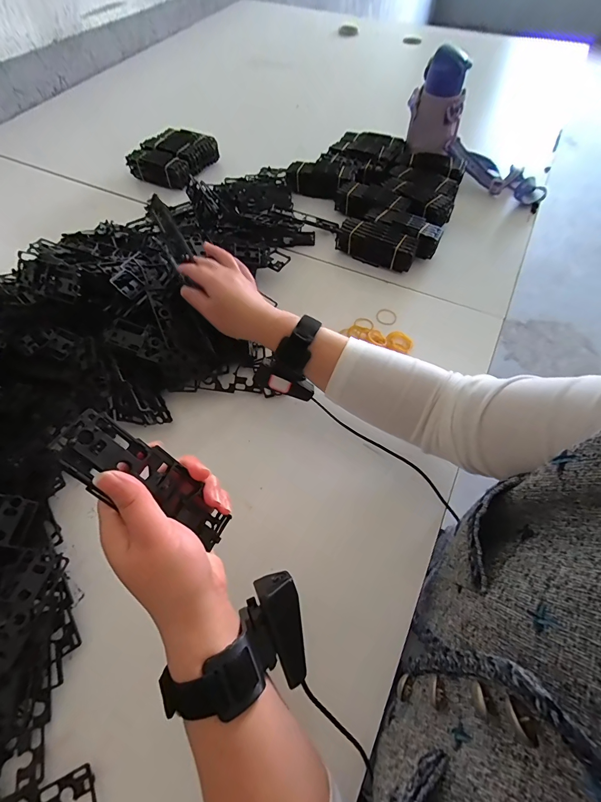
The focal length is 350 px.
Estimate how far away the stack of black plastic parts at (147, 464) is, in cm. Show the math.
Opposite edges: (59, 431), (224, 530)
Physical size ≈ 13.3 cm
Size in the image = √((224 - 59)² + (530 - 431)²) = 192 px
Depth = focal length · physical size / size in the image = 350 · 13.3 / 192 = 24.2 cm
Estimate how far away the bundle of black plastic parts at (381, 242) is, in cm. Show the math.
Opposite edges: (337, 232), (415, 256)
Physical size ≈ 13.2 cm
Size in the image = √((415 - 337)² + (256 - 232)²) = 82 px
Depth = focal length · physical size / size in the image = 350 · 13.2 / 82 = 56.3 cm
